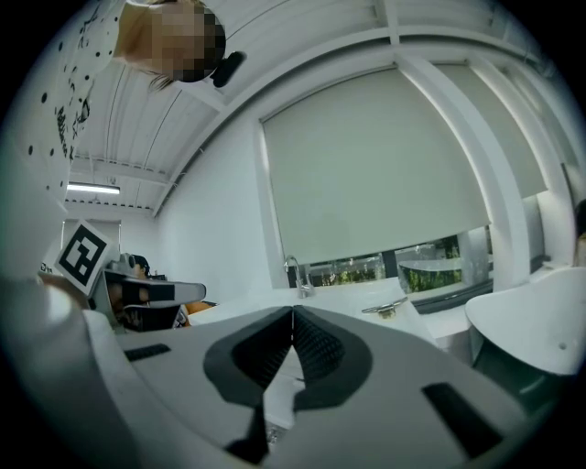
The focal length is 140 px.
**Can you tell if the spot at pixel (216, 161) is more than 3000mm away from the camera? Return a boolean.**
False

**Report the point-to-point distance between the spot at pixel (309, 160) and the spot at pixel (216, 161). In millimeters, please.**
Around 1081mm, point to point.

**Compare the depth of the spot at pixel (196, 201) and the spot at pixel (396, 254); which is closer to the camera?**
The nearer one is the spot at pixel (396, 254).

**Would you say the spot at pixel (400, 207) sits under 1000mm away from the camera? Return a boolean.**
True

